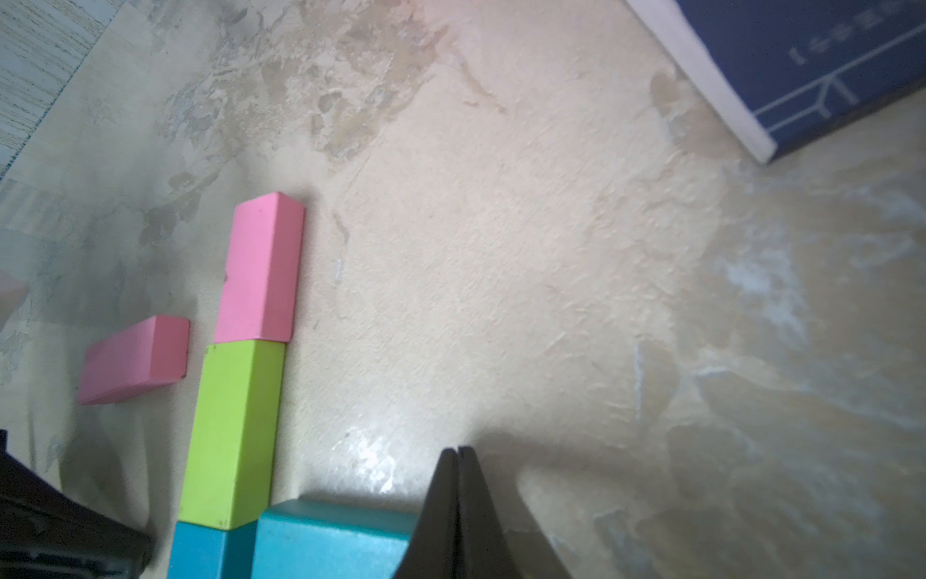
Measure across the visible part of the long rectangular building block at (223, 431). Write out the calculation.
Actual span ≈ 3.3 cm
Endpoints: (193, 427), (274, 439)
Span in pixels = √((274 − 193)² + (439 − 427)²) = 82 px
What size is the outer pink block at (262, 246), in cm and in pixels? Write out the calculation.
Actual span ≈ 5.9 cm
Endpoints: (253, 338), (268, 194)
Span in pixels = √((268 − 253)² + (338 − 194)²) = 145 px
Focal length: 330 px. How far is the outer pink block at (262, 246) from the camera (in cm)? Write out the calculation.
Depth = focal length × actual span / span in pixels = 330 × 5.9 / 145 = 13.4 cm
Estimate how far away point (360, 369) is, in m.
0.123
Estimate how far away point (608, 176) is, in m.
0.104
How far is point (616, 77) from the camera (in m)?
0.111
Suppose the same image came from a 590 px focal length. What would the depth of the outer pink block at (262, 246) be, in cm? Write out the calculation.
Depth = focal length × actual span / span in pixels = 590 × 5.9 / 145 = 24.0 cm
